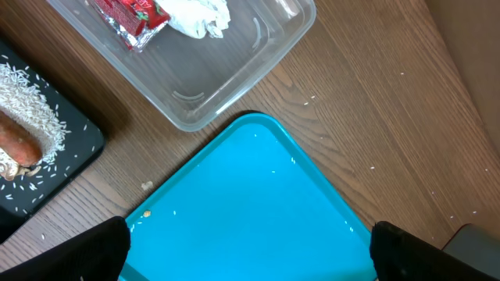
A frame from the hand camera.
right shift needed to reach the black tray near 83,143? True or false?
False

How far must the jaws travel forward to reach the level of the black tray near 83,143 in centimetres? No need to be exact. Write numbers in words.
Twenty centimetres

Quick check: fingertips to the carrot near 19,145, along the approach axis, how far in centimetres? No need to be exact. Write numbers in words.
Eighteen centimetres

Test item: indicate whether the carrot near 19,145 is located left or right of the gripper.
Left

